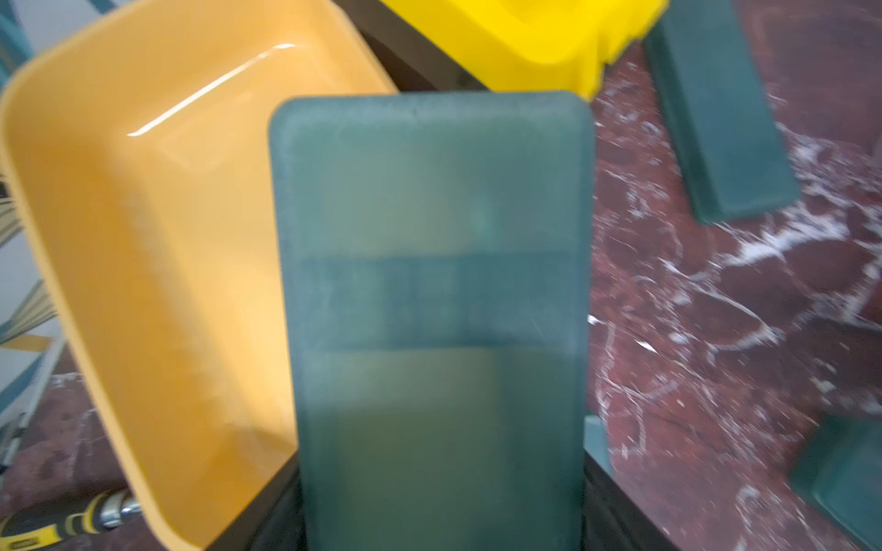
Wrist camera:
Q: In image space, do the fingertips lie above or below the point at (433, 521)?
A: Above.
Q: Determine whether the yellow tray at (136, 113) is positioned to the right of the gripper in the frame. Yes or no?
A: No.
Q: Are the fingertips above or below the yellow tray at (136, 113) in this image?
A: Below.
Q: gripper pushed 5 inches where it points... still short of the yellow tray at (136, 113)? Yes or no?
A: Yes.
